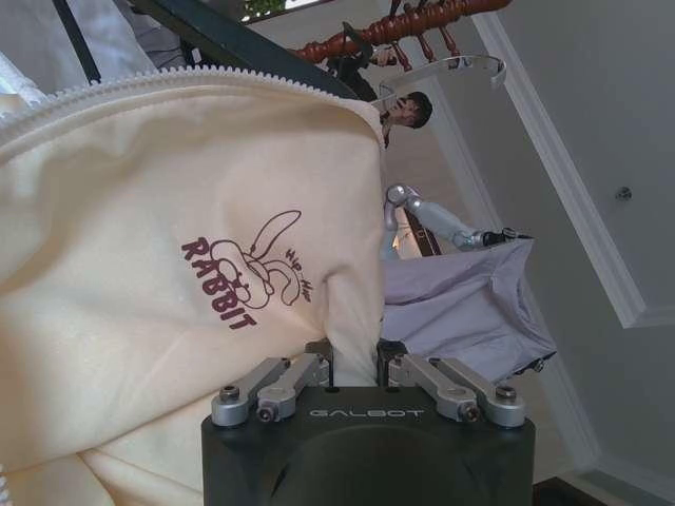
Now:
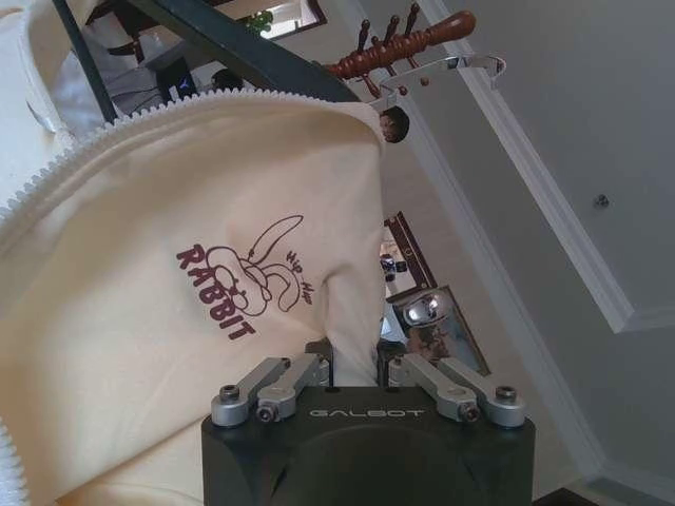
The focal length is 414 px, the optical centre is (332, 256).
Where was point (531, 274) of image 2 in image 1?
[543, 265]
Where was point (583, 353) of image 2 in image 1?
[589, 347]
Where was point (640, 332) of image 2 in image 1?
[651, 329]
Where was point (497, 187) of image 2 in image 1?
[516, 173]
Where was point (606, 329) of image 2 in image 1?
[616, 324]
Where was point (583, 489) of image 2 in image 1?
[577, 481]
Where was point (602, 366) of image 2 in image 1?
[608, 360]
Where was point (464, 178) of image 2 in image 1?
[483, 163]
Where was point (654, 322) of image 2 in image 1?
[666, 319]
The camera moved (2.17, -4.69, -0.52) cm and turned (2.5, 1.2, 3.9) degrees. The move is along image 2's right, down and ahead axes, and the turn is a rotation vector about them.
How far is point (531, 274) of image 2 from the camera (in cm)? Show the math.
In image 1: (543, 265)
Lens distortion: small
Without the rotation = (543, 265) rotated by (-2.5, -1.2, -3.9) degrees = (533, 269)
Disparity in y = 269 - 274 = -5 px, too small to triangulate
Depth by eye: about 322.4 cm
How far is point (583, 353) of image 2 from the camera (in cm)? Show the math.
In image 1: (589, 347)
Lens distortion: small
Without the rotation = (589, 347) rotated by (-2.5, -1.2, -3.9) degrees = (586, 347)
Disparity in y = 347 - 353 = -6 px, too small to triangulate
Depth by eye: about 293.9 cm
